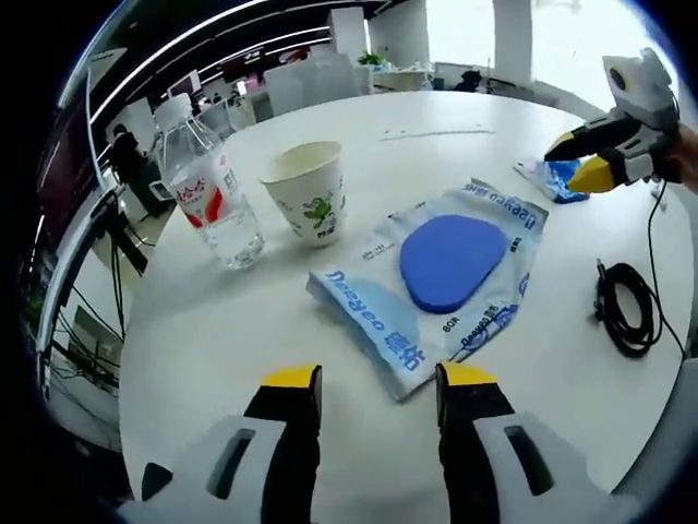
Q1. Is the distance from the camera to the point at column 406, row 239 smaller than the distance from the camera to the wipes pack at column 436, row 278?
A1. No

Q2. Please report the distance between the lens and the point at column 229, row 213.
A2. 16.3 centimetres

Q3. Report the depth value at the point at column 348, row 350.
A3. 14.9 centimetres

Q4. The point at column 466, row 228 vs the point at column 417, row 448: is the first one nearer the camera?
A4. No

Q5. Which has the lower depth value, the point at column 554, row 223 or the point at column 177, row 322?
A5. The point at column 177, row 322

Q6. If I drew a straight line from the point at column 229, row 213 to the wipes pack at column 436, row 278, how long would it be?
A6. 17.5 centimetres

